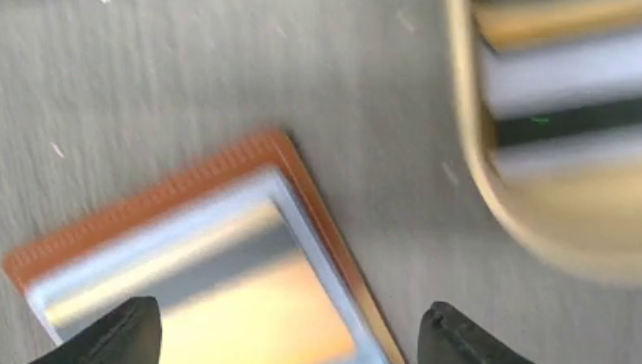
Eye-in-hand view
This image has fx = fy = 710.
The depth of the point at (61, 27) is 0.208 metres.
A string stretched from the point at (51, 261) to the point at (235, 84) would measure 0.082 metres.
In terms of distance to the camera, between the point at (235, 84) and the point at (144, 359) the larger belongs to the point at (235, 84).
The point at (61, 27) and the point at (45, 41) sit about 0.007 metres from each other.
The point at (217, 269) and the point at (570, 332) are 0.109 metres apart.
The picture puts the point at (45, 41) at a depth of 0.209 metres.
The estimated depth of the point at (51, 261) from the camera is 0.220 metres.
